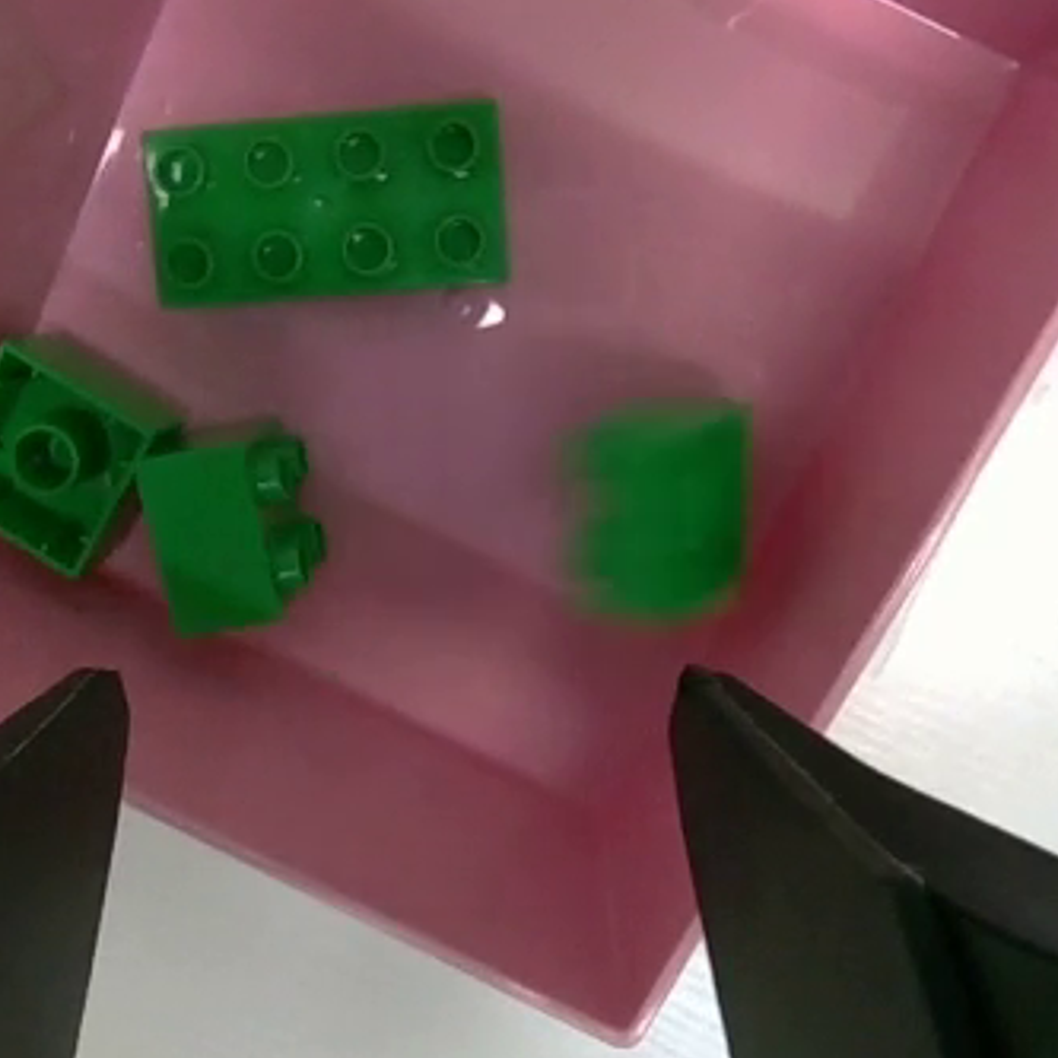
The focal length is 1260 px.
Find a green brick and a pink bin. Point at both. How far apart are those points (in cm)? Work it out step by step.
Green brick: at (338, 204), depth ≈ 21.8 cm
Pink bin: at (846, 52), depth ≈ 21.4 cm
Difference in the image plane ≈ 9.1 cm
Depth difference = 21.8 - 21.4 = 0.4 cm
Total distance = sqrt(difference in the image plane^2 + depth difference^2) = sqrt(9.1^2 + 0.4^2) = 9.1 cm
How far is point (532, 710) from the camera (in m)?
0.25
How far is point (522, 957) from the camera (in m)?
0.19
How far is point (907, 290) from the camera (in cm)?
21.7
